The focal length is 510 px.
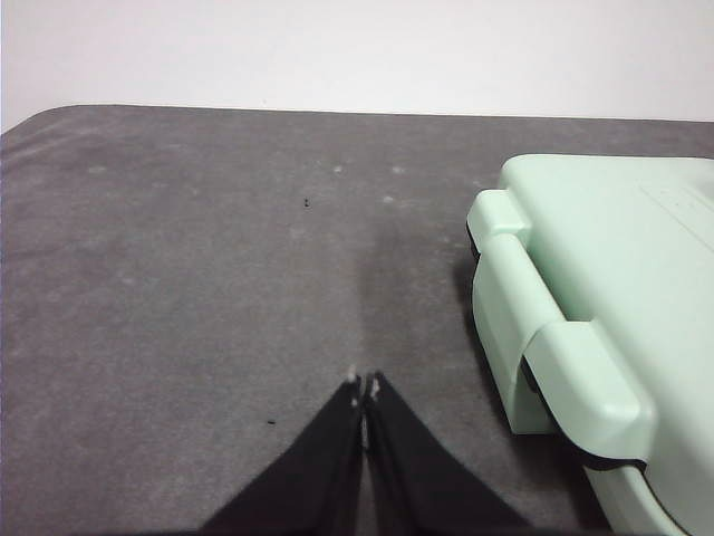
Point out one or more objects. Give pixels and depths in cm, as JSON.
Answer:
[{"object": "grey table", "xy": [202, 257], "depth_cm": 37.3}]

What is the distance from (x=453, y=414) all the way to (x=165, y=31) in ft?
1.928

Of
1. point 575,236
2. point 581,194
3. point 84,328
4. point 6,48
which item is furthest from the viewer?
point 6,48

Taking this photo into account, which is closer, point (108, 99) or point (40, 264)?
point (40, 264)

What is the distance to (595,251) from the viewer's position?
233 mm

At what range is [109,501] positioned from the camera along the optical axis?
8.47 inches

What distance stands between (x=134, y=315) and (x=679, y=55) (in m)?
0.729

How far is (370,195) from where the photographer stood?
475mm

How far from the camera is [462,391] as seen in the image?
0.274 m

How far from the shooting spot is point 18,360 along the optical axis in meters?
0.280

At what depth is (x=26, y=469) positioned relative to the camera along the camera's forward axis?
0.740 ft

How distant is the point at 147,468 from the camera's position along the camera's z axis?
22.9cm

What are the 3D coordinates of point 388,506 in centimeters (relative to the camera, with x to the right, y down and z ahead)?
(0.4, 4.3, 9.2)

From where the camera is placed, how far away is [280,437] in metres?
0.245

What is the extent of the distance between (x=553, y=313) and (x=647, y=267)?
47mm

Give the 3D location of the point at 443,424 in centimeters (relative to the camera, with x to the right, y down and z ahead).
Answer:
(3.9, 7.8, 25.5)

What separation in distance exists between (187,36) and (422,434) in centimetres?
66.2

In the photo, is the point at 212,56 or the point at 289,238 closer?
the point at 289,238
